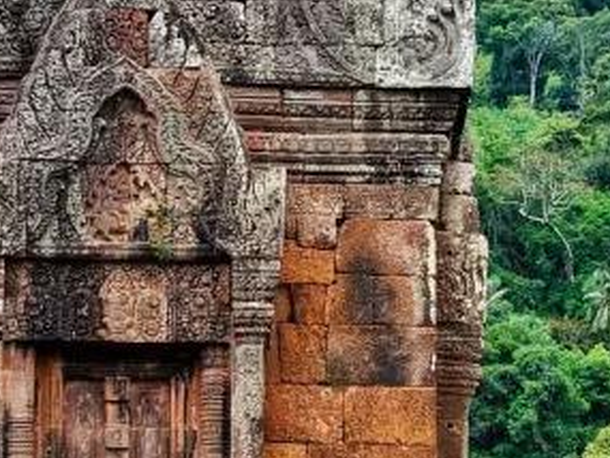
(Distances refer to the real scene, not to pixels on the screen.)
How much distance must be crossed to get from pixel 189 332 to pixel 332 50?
189cm

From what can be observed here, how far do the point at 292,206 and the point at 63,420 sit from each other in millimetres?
1753

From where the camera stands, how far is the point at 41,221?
53.1 ft

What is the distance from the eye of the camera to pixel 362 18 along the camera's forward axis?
56.1 ft

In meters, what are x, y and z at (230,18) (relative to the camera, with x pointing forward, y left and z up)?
(17.05, 0.40, 1.14)

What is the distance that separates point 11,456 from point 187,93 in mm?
2086

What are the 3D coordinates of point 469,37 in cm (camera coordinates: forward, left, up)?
(1697, -89, 103)

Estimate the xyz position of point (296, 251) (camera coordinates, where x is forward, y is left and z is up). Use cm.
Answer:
(1692, 5, -12)

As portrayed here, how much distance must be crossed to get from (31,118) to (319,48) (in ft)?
5.60

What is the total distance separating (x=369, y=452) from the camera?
16.7 m

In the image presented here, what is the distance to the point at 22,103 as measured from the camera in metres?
16.3

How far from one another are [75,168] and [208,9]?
1339 millimetres

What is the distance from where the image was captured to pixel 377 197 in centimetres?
1702

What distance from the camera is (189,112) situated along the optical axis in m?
16.3

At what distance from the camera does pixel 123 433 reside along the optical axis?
16.3 meters

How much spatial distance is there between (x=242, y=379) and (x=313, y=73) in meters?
1.88

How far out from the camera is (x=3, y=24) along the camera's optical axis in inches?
670

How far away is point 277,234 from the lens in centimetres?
1617
